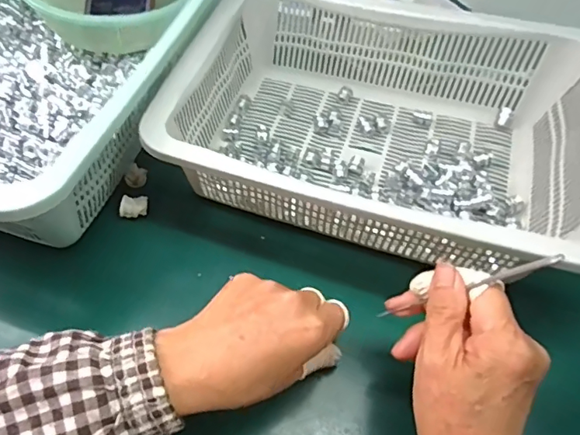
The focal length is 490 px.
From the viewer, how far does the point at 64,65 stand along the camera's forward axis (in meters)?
0.457

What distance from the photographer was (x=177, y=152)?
1.178 ft

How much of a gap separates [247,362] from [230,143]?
0.246 metres

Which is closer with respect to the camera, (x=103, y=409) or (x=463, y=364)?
(x=103, y=409)

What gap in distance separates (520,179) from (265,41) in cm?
26.9

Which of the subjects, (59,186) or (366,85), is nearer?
(59,186)

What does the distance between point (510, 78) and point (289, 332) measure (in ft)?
1.192

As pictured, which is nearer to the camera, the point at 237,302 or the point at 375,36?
the point at 237,302

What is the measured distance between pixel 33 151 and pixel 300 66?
294mm

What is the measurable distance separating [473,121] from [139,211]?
13.04 inches

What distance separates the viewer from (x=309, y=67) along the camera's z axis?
20.84 inches

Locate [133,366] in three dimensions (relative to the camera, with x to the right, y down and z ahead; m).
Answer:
(-0.085, 0.080, 0.255)

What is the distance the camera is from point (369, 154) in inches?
18.86

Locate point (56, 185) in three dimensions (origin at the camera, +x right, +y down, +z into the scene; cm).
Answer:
(-14.7, -2.0, 28.8)

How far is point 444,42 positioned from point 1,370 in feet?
1.634

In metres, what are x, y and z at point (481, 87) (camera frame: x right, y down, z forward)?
(0.180, -0.127, 0.524)

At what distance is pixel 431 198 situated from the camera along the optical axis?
1.437ft

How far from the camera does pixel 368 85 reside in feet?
1.749

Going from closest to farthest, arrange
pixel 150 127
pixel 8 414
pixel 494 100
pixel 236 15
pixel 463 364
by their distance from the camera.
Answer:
pixel 8 414 → pixel 463 364 → pixel 150 127 → pixel 236 15 → pixel 494 100

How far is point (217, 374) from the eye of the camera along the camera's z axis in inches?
10.53

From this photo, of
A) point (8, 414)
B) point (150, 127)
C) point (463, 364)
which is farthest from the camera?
point (150, 127)

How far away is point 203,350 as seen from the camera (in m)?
0.272

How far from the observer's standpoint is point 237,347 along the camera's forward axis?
275 millimetres
